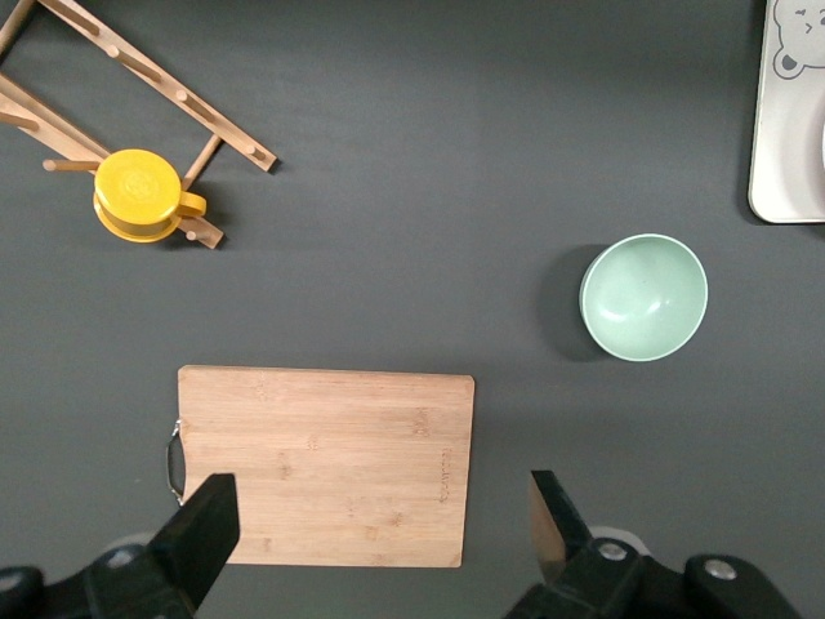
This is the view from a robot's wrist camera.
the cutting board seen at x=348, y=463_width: 12.7 inches
